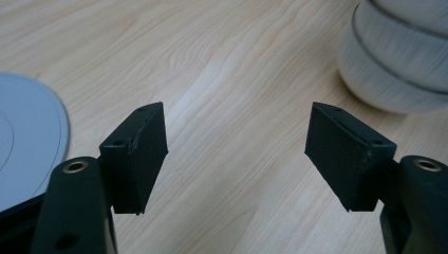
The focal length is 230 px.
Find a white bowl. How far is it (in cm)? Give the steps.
Location: (389, 92)
Edge pixels: (341, 45), (422, 111)
Apparent size = √((422 - 341)² + (111 - 45)²) = 104 px
Physical size ≈ 8.3 cm
Depth = focal length · physical size / apparent size = 230 · 8.3 / 104 = 18.4 cm
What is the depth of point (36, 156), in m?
0.177
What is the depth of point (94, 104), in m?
0.206
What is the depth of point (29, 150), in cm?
17.8
